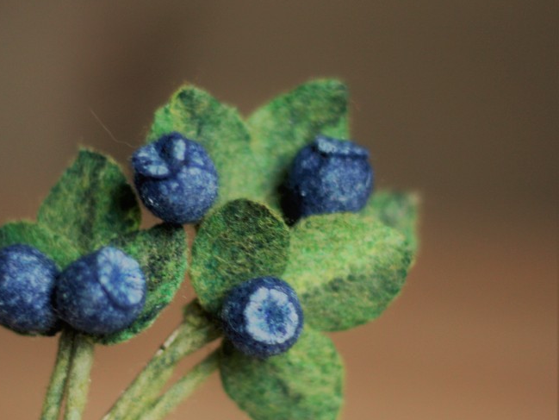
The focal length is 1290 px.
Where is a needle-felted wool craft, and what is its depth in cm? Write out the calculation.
Position in the image: (239, 269)
Opposite edges: (18, 331), (407, 193)
Size in the image = √((407 - 18)² + (331 - 193)²) = 413 px
Physical size ≈ 5.3 cm
Depth = focal length · physical size / size in the image = 1290 · 5.3 / 413 = 16.6 cm
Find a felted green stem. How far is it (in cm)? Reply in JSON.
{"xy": [148, 383], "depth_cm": 16.4}
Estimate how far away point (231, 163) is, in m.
0.172
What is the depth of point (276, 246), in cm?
15.9
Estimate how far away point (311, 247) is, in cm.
16.6
